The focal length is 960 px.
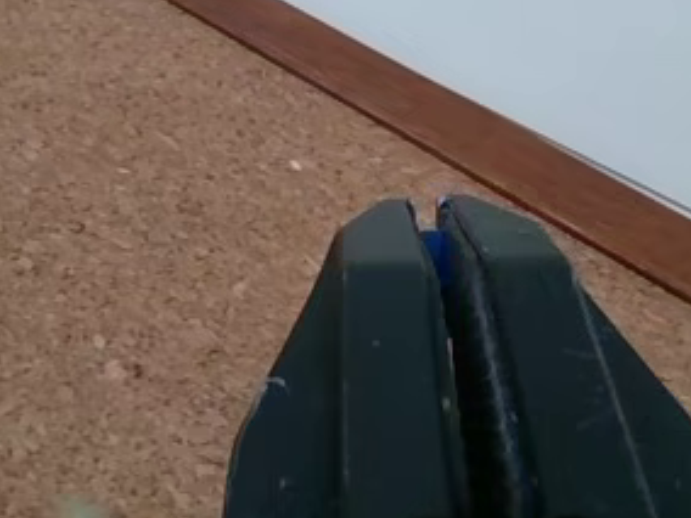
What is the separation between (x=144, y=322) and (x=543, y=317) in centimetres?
10.9

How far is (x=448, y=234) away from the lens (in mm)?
89

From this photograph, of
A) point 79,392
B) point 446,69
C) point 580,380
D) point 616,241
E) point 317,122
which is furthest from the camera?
point 446,69

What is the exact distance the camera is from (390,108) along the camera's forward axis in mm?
207

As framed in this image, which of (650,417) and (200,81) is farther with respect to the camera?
(200,81)

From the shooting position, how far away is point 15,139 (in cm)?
19.8

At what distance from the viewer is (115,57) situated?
21.7cm

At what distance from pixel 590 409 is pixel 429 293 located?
0.62 inches

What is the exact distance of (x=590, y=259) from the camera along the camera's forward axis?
18.4 cm

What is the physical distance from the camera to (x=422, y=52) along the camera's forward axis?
9.37 inches

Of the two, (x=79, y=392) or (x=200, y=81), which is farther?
(x=200, y=81)

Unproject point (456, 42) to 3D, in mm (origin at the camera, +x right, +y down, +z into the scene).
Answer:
(29, -56, 241)

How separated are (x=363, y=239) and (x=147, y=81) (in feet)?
0.460

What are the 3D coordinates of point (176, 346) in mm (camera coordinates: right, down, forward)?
(-29, 15, 167)

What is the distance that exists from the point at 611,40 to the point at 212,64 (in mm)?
104

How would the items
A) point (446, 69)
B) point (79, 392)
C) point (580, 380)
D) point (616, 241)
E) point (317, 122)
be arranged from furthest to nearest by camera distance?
point (446, 69) > point (317, 122) > point (616, 241) > point (79, 392) > point (580, 380)

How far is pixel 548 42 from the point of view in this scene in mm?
242

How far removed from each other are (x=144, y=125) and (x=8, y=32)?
49mm

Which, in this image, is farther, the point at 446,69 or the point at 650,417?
the point at 446,69

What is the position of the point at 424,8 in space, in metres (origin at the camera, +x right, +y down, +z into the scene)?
(0.021, -0.067, 0.250)

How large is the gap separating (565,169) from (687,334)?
4.2 centimetres

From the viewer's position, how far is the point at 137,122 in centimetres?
20.3

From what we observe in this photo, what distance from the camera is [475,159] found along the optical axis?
19.8 centimetres
